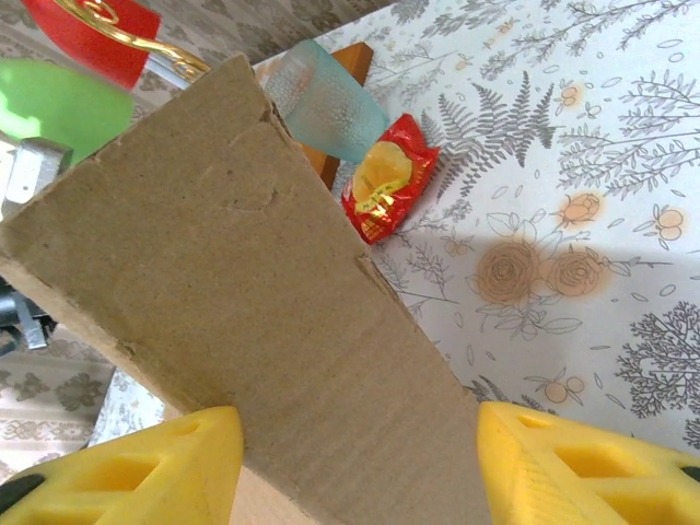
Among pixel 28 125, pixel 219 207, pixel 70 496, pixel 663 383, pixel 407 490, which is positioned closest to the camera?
pixel 70 496

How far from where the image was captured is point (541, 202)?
0.880ft

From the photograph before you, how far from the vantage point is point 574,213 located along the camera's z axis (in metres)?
0.252

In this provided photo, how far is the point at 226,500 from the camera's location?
0.085 meters

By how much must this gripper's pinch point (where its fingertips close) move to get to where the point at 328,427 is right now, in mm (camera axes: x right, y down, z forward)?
(-7, 5, 10)

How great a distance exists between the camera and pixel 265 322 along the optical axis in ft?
0.298

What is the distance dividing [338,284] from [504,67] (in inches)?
11.61

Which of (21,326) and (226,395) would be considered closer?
(226,395)

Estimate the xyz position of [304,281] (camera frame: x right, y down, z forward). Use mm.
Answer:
(-11, 4, 93)

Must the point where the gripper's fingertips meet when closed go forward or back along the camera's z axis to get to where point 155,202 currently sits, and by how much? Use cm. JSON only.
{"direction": "back", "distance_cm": 1.8}

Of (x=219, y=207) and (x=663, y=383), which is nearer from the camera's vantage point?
(x=219, y=207)

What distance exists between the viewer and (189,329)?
84 millimetres

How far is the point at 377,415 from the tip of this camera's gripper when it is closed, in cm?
1.9

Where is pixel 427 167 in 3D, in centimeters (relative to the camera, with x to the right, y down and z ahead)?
(5.5, -7.0, 31.7)

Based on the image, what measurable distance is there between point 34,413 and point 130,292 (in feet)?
2.725

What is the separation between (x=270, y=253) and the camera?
88 mm

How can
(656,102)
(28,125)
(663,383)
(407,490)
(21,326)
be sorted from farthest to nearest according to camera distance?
1. (28,125)
2. (21,326)
3. (656,102)
4. (663,383)
5. (407,490)

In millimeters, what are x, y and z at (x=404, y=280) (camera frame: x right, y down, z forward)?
(39, 14, 328)

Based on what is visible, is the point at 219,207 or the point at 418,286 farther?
the point at 418,286

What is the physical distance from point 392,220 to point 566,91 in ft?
0.487

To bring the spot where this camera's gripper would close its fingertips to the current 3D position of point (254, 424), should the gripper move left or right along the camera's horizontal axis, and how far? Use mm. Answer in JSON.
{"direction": "left", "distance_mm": 23}

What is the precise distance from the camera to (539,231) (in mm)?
264

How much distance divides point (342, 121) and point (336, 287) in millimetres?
281

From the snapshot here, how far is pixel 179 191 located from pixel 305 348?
4.3cm

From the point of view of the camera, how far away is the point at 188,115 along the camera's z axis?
7.6 cm

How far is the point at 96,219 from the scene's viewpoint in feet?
0.236
